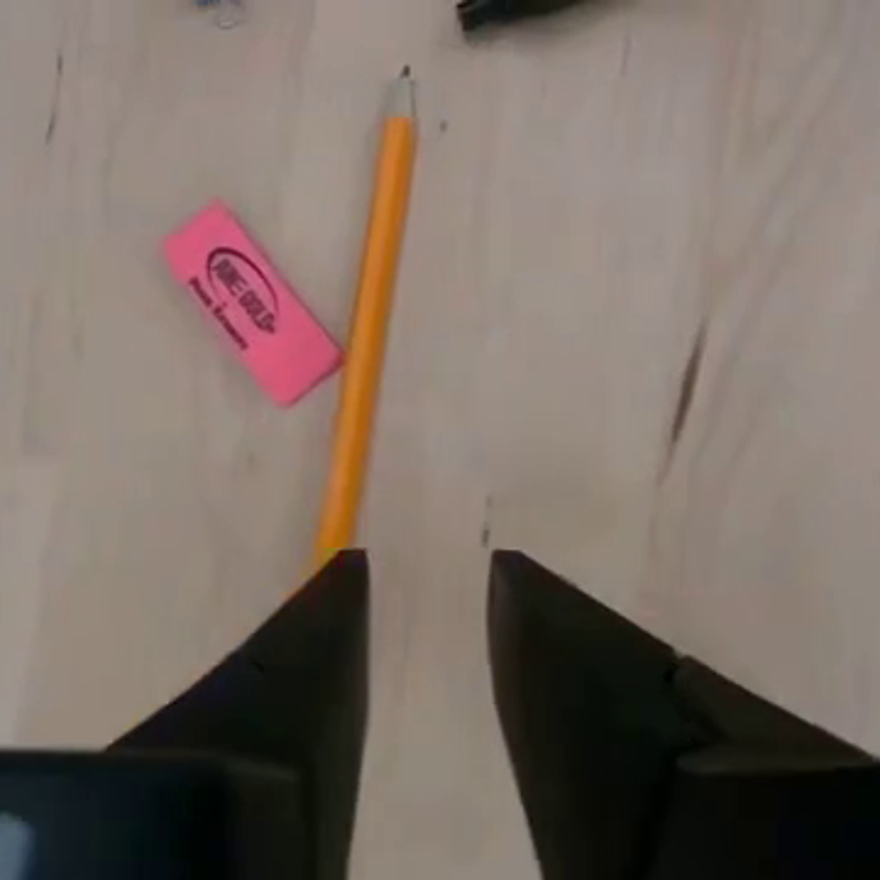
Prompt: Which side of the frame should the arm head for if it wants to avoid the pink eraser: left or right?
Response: right

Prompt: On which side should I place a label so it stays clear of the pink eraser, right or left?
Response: right

